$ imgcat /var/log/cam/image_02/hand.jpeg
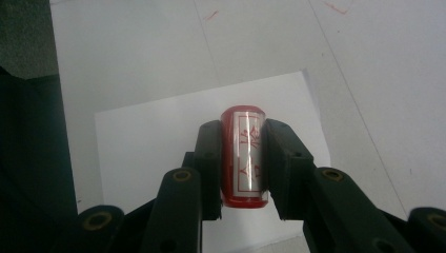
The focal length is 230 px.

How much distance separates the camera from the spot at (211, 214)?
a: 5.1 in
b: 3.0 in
b
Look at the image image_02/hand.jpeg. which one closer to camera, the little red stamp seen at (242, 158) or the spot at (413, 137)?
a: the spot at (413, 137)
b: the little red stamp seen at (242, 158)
b
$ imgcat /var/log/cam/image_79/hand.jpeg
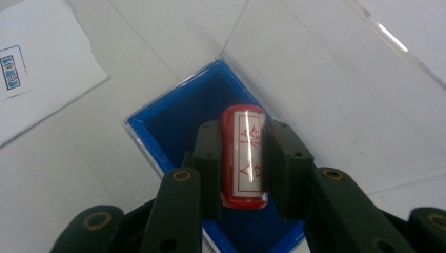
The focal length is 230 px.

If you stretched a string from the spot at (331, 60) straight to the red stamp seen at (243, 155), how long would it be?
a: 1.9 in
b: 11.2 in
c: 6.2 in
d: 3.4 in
c
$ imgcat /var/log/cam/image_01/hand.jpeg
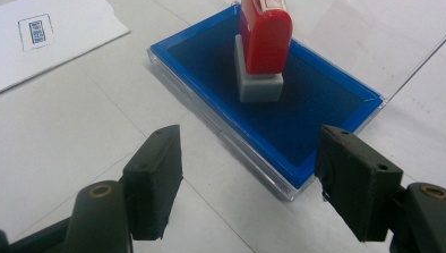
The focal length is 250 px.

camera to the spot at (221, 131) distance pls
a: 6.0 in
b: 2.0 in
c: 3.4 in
a
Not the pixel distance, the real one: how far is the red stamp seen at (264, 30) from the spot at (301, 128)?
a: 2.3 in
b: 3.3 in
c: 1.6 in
a
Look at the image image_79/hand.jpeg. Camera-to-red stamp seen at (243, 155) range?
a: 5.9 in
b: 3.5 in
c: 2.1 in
b
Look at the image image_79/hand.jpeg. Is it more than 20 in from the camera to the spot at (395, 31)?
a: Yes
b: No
b
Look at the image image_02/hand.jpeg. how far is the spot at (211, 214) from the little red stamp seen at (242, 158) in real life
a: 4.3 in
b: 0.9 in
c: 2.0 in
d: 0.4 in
b
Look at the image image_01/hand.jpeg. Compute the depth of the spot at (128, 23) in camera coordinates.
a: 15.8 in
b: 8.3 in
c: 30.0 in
b
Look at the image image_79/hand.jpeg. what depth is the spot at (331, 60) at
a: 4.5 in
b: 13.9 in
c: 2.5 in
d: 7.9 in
d
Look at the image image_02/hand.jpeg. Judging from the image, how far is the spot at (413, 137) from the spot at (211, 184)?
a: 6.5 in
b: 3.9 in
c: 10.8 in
a
